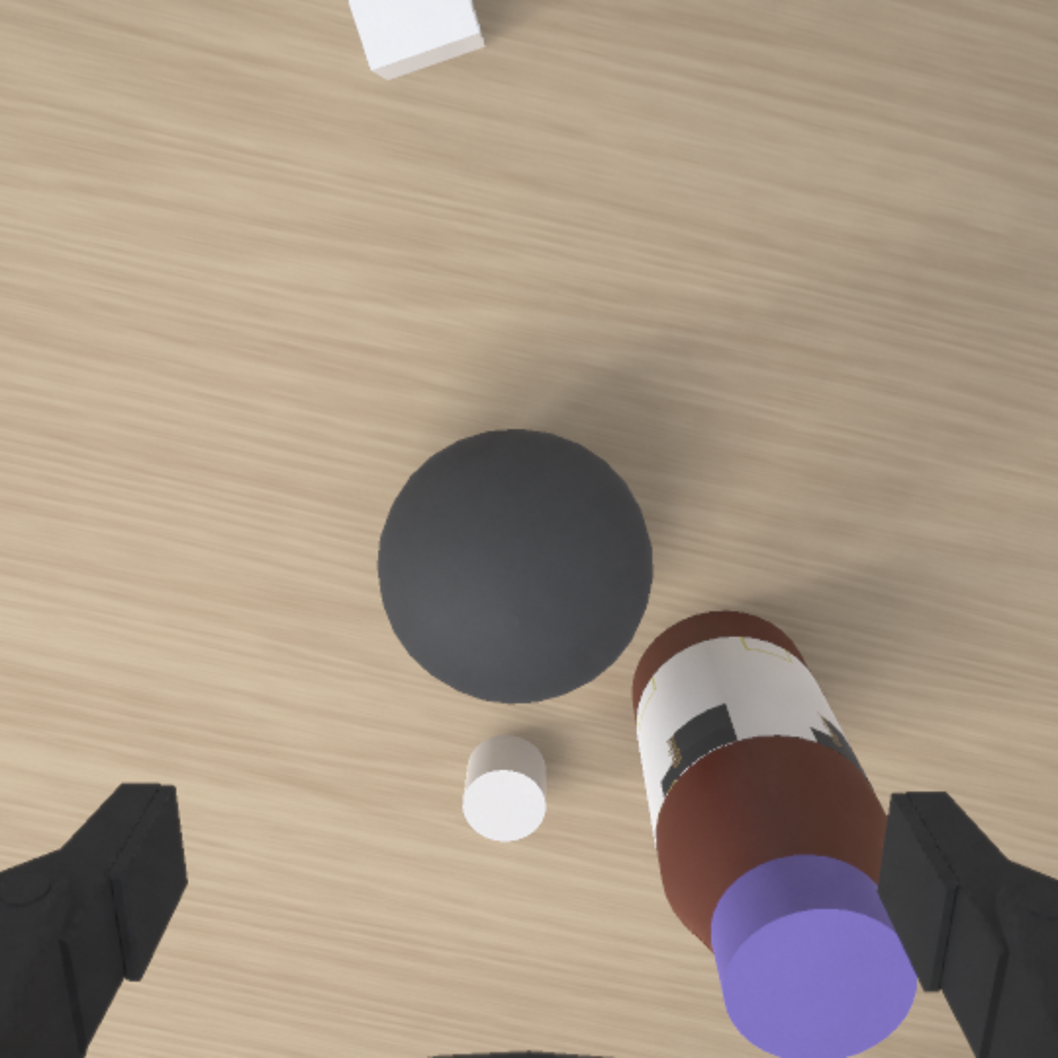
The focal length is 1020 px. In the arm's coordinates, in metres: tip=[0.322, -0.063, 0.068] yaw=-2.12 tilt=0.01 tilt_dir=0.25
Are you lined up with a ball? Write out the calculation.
Ball: pixel (514, 567)
Where the gripper would land: (535, 624)
Error right in the picture ≈ -0.004 m
Error up in the picture ≈ 0.010 m
Picture right, in the arm's axes = (cos(yaw), sin(yaw)) = (cos(-2.12), sin(-2.12)) = (-0.522, -0.853)
Picture up, in the arm's axes = (-sin(yaw), cos(yaw)) = (0.853, -0.522)
Move = error right × picture right + error up × picture up = -0.004 × (-0.522, -0.853) + 0.010 × (0.853, -0.522) = (0.011, -0.002) m
New position = tip + move = (0.322, -0.063) + (0.011, -0.002) = (0.333, -0.065) m
Length of the move = √(0.011² + (-0.002)²) = 0.011 m
Lined up (within 0.02 m)? 0.011 < 0.02, so yes
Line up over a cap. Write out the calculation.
Cap: pixel (504, 788)
Where the gripper would land: (535, 624)
Error right in the picture ≈ -0.008 m
Error up in the picture ≈ -0.061 m
Picture right, in the arm's axes = (cos(yaw), sin(yaw)) = (cos(-2.12), sin(-2.12)) = (-0.522, -0.853)
Picture up, in the arm's axes = (-sin(yaw), cos(yaw)) = (0.853, -0.522)
Move = error right × picture right + error up × picture up = -0.008 × (-0.522, -0.853) + (-0.061) × (0.853, -0.522) = (-0.048, 0.039) m
New position = tip + move = (0.322, -0.063) + (-0.048, 0.039) = (0.274, -0.024) m
Length of the move = √((-0.048)² + 0.039²) = 0.062 m
Already lined up (within 0.02 m)? 0.062 ≥ 0.02, so no
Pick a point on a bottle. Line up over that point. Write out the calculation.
Bottle: pixel (769, 837)
Where the gripper would land: (535, 624)
Error right in the picture ≈ 0.040 m
Error up in the picture ≈ -0.028 m
Picture right, in the arm's axes = (cos(yaw), sin(yaw)) = (cos(-2.12), sin(-2.12)) = (-0.522, -0.853)
Picture up, in the arm's axes = (-sin(yaw), cos(yaw)) = (0.853, -0.522)
Move = error right × picture right + error up × picture up = 0.040 × (-0.522, -0.853) + (-0.028) × (0.853, -0.522) = (-0.045, -0.020) m
New position = tip + move = (0.322, -0.063) + (-0.045, -0.020) = (0.277, -0.083) m
Length of the move = √((-0.045)² + (-0.020)²) = 0.049 m
Already lined up (within 0.02 m)? 0.049 ≥ 0.02, so no
